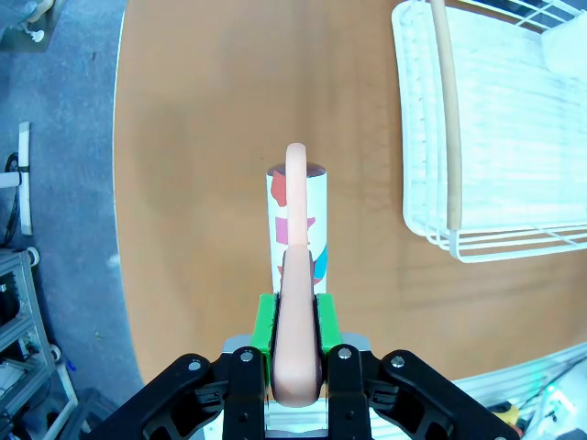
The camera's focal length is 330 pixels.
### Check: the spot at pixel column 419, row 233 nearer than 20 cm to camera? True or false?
False

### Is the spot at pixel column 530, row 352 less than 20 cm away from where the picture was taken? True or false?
False

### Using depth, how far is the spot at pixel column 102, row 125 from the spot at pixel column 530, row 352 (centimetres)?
About 145.8 cm

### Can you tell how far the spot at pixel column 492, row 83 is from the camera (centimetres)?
About 38.8 cm

